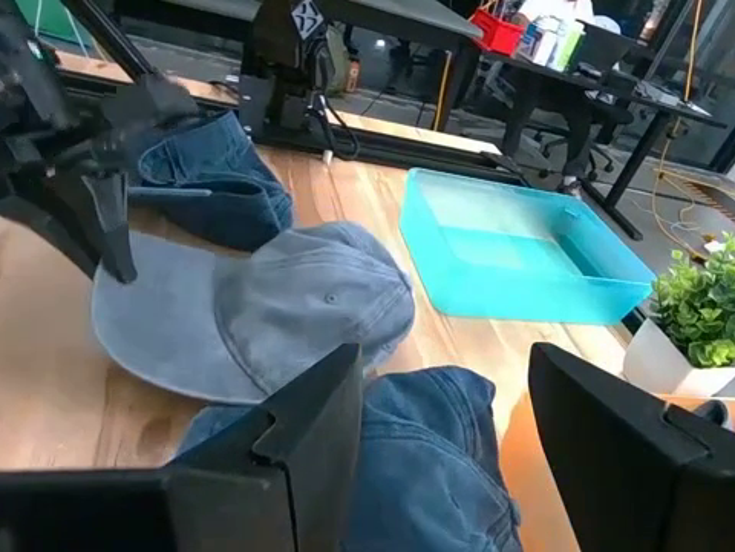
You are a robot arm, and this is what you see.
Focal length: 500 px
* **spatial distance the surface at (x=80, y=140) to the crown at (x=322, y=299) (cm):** 17.0
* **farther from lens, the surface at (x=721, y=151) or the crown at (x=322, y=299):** surface at (x=721, y=151)
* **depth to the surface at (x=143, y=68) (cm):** 62.4
